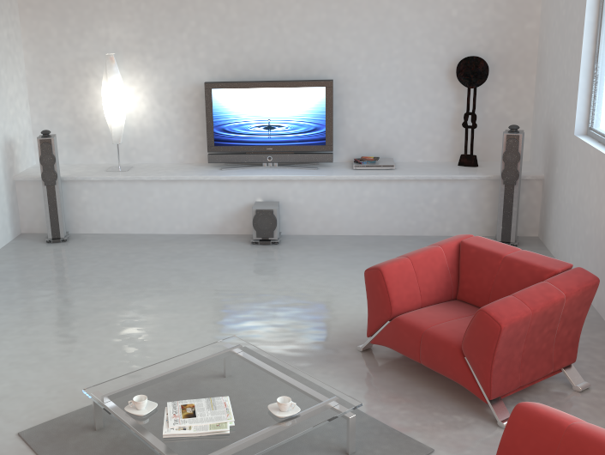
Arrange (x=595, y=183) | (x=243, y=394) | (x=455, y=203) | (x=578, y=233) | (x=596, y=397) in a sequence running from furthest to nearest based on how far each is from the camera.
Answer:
(x=455, y=203) → (x=578, y=233) → (x=595, y=183) → (x=596, y=397) → (x=243, y=394)

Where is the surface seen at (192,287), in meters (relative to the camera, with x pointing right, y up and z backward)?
(-0.97, -0.52, -6.62)

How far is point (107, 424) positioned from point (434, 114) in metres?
5.13

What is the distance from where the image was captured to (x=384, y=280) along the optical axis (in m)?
5.06

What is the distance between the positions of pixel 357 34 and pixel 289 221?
2.08m

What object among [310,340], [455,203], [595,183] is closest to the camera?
[310,340]

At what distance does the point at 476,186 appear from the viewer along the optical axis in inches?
307

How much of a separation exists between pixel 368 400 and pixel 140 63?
4968mm

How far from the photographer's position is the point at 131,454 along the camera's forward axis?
13.7 ft

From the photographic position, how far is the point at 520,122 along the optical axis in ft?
26.9

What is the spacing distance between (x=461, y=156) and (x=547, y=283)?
358cm

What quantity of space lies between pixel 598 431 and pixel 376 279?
2.11m

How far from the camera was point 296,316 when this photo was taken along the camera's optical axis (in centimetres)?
601

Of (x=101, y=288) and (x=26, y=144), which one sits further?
(x=26, y=144)

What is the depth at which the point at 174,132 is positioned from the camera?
27.6 ft

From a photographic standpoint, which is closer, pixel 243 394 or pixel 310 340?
pixel 243 394

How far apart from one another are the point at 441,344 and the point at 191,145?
4.58 metres

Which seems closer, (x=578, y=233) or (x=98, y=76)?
(x=578, y=233)

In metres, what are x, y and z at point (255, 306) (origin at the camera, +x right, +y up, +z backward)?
(-0.38, -0.65, -6.19)

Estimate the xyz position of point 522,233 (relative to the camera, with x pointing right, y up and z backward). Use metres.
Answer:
(2.23, -0.06, -7.92)

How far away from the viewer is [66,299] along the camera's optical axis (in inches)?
251

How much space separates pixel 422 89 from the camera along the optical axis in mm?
8135

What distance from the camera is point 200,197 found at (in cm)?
798
